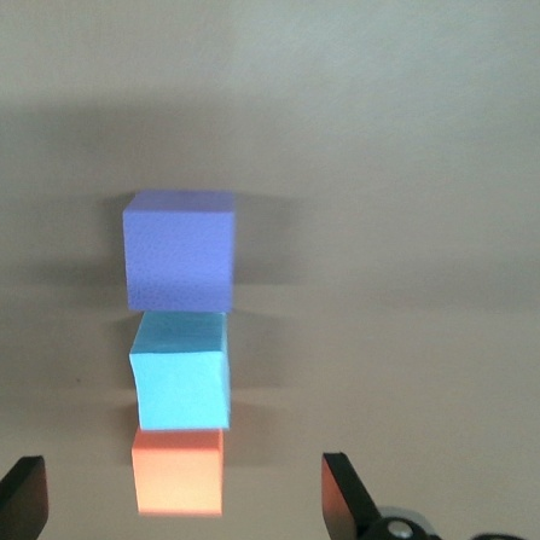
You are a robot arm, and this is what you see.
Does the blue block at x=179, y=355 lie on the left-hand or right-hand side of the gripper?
Looks like left.
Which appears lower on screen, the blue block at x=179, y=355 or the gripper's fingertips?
In the image, the gripper's fingertips appear lower than the blue block at x=179, y=355.
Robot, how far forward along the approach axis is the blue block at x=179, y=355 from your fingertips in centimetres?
It's 12.6 cm.
